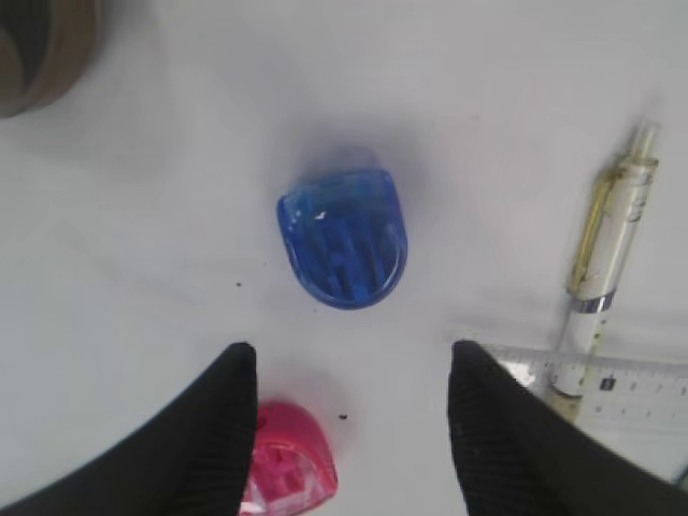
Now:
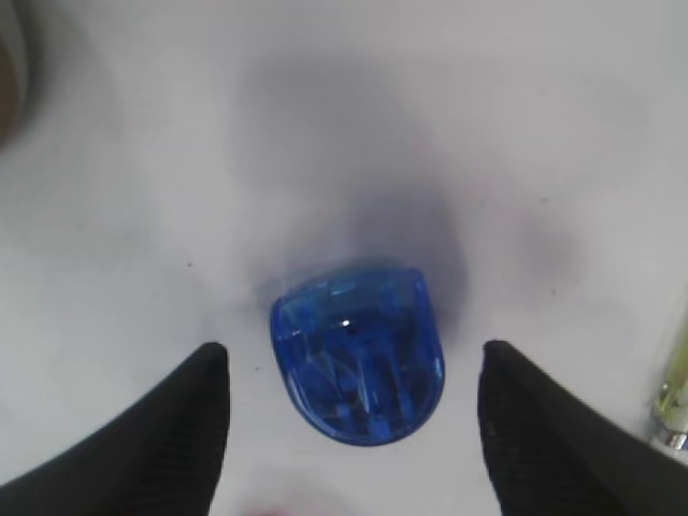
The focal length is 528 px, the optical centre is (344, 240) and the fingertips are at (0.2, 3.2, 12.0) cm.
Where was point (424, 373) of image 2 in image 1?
[392, 247]
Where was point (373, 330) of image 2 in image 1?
[355, 214]
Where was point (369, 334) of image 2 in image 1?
[351, 218]
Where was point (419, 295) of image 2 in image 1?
[388, 185]
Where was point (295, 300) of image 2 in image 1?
[295, 196]
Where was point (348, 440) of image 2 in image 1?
[337, 303]
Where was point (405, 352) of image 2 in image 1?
[378, 230]
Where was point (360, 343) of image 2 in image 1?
[345, 226]
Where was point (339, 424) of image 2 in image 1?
[330, 290]
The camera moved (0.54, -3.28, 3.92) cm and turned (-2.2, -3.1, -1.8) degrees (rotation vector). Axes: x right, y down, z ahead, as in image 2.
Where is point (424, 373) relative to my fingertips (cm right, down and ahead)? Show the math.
Match in image 1: (392, 247)
Lens distortion: small
Without the rotation = (392, 247) rotated by (2.2, 3.1, 1.8) degrees = (421, 229)
Parallax in y = 229 - 373 = -144 px
Pixels from centre = 229 - 240 = -11 px
Depth = (focal length * move down - pixels from centre * move ahead) / parallax = (528 * (-3.28) - (-11) * 3.92) / (-144) = (-1731.84 - (-43.12)) / (-144) = -1688.72 / (-144) = 11.7 cm
Right of the camera = (x - centre x) * depth / focal length = (424 - 344) * 11.7 / 528 = 1.8 cm
Down from the camera = (y - centre y) * depth / focal length = (373 - 240) * 11.7 / 528 = 2.9 cm
From the fingertips = (right, down, depth) - fingertips = (1.8, 2.9, 11.7) - (0.2, 3.2, 12.0) = (1.6, -0.3, -0.3) cm
Between the fingers? yes
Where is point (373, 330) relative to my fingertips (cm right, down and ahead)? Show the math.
Match in image 1: (355, 214)
Lens distortion: small
Without the rotation = (355, 214) rotated by (2.2, 3.1, 1.8) degrees = (385, 194)
Parallax in y = 194 - 330 = -136 px
Pixels from centre = 194 - 240 = -46 px
Depth = (focal length * move down - pixels from centre * move ahead) / parallax = (528 * (-3.28) - (-46) * 3.92) / (-136) = (-1731.84 - (-180.32)) / (-136) = -1551.52 / (-136) = 11.4 cm
Right of the camera = (x - centre x) * depth / focal length = (373 - 344) * 11.4 / 528 = 0.6 cm
Down from the camera = (y - centre y) * depth / focal length = (330 - 240) * 11.4 / 528 = 1.9 cm
From the fingertips = (right, down, depth) - fingertips = (0.6, 1.9, 11.4) - (0.2, 3.2, 12.0) = (0.4, -1.3, -0.6) cm
Between the fingers? maybe
